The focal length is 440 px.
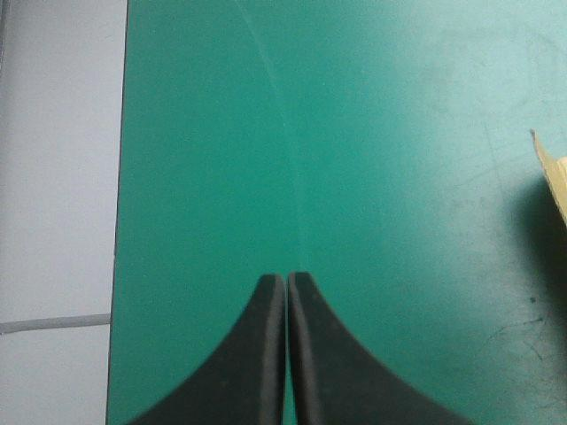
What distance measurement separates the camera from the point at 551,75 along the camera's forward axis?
316 mm

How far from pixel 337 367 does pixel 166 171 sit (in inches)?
14.75

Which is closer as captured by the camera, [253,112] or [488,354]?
[488,354]

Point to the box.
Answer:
(551, 173)

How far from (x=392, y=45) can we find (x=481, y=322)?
22.6 centimetres

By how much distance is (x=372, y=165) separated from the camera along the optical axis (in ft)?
1.149

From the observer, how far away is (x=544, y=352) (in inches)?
10.99

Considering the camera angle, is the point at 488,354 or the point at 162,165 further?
the point at 162,165

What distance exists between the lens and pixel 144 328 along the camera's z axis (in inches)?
15.40

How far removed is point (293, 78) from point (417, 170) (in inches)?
5.53

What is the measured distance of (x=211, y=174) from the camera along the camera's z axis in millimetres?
405

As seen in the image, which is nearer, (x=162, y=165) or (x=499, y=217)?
(x=499, y=217)

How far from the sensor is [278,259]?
360 millimetres

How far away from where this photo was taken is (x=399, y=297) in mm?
319

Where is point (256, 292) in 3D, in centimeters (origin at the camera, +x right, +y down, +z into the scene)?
(-0.6, 2.4, 10.3)

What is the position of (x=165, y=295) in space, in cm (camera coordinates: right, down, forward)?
(-10.3, 9.4, 39.2)

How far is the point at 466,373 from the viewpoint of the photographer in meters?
0.293

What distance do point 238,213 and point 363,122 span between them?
13.2cm
